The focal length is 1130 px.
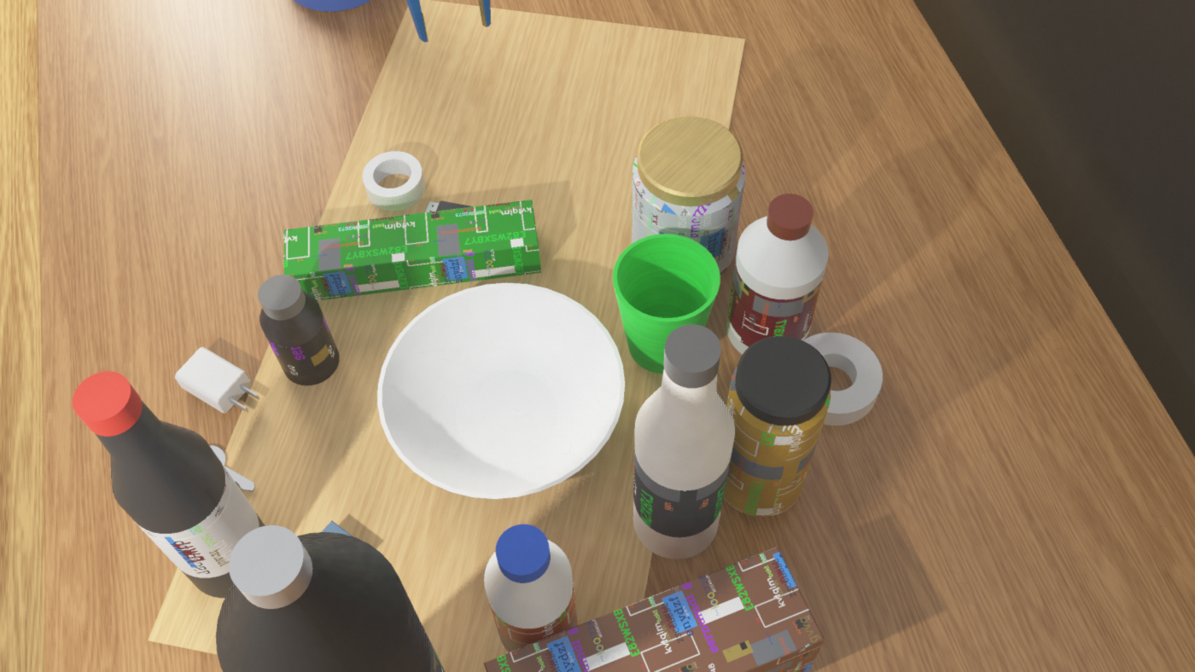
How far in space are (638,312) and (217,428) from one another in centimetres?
32.9

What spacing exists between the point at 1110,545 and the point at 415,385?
0.503m

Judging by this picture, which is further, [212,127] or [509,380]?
[212,127]

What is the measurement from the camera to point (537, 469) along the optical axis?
0.807 metres

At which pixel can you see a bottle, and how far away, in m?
(317,608), 0.477 m

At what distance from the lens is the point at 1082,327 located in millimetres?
875

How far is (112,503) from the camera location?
812 millimetres

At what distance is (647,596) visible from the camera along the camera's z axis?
2.519 ft

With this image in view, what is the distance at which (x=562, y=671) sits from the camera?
0.664m

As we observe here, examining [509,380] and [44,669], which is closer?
[509,380]

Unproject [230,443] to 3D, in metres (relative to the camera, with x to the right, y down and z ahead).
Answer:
(-0.271, 0.079, 0.834)

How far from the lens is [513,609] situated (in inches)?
25.58

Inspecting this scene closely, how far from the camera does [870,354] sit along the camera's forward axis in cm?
84.3

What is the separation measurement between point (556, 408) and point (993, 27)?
55.9 cm

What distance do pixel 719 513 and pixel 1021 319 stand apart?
0.307 metres

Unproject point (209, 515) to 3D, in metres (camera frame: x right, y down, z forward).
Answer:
(-0.233, 0.108, 0.680)

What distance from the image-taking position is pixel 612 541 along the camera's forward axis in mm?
788

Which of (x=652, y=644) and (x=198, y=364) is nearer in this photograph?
(x=652, y=644)
